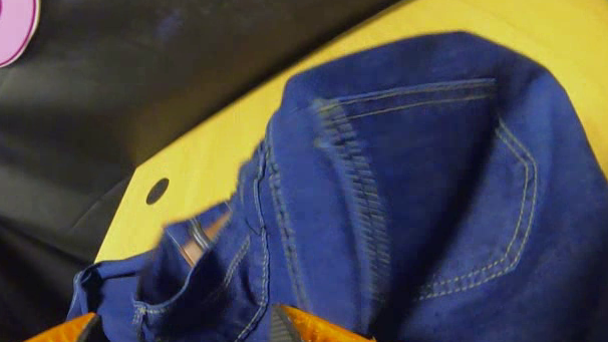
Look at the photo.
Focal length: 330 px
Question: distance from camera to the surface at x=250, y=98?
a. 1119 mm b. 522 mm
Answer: b. 522 mm

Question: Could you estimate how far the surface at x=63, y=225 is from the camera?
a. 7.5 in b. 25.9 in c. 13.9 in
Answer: b. 25.9 in

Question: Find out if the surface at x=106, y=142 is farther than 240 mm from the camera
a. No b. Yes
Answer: b. Yes

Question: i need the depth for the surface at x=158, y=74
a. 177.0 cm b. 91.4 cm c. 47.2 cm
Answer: c. 47.2 cm

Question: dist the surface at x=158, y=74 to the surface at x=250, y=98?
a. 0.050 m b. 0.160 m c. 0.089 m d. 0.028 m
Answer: b. 0.160 m

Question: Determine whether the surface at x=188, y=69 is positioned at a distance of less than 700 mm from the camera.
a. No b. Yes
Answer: b. Yes

